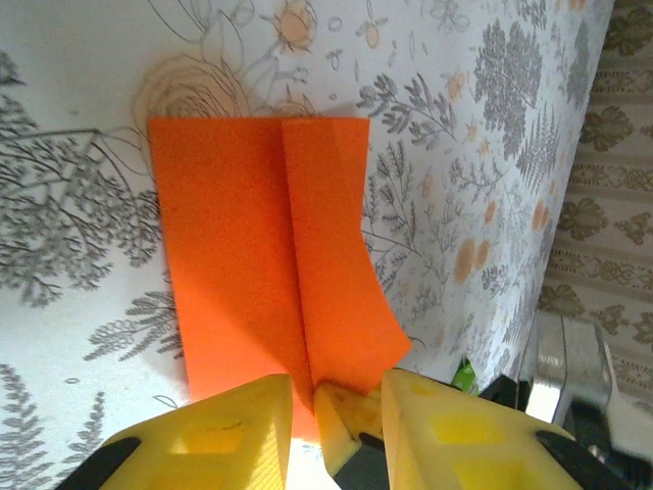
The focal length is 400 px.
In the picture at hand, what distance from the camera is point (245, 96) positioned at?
0.135 meters

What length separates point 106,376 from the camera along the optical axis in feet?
0.394

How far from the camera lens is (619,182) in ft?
1.914

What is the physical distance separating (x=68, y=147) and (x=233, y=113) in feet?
0.168

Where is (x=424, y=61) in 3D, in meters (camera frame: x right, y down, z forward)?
(0.052, -0.100, 0.215)

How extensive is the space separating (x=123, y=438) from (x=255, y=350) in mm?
100

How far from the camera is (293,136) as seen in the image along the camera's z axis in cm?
14.3

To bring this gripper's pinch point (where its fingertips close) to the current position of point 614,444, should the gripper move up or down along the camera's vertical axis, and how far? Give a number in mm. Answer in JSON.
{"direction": "down", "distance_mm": 26}

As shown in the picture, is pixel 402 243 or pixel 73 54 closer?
pixel 73 54

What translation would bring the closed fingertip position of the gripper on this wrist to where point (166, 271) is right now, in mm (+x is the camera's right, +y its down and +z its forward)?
(-54, -26, 34)

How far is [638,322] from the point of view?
572 mm

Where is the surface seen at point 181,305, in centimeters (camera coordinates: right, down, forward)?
(-5.0, 2.0, 13.3)

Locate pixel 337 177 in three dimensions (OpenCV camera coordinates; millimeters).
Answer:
(3, -25, 147)

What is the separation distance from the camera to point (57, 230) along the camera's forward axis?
0.333 ft

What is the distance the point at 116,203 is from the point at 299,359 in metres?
0.109

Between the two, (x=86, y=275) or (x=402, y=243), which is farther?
(x=402, y=243)

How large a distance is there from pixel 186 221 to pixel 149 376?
53 mm

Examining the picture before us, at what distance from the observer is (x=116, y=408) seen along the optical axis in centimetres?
12.5

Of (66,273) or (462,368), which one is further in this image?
(462,368)

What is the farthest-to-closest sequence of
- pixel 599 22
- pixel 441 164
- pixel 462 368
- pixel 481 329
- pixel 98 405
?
pixel 599 22 > pixel 481 329 > pixel 462 368 > pixel 441 164 > pixel 98 405

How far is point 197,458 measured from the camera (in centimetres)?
5.9

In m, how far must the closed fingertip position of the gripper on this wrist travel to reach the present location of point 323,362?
0.097

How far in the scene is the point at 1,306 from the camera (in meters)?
0.096

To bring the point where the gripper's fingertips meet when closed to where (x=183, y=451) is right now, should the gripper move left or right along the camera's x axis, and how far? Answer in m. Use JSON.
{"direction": "left", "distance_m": 0.026}

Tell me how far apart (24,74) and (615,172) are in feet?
2.316

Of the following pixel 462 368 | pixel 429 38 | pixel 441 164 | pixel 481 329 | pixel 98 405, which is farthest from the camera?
pixel 481 329

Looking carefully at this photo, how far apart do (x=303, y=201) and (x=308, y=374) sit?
0.090 m
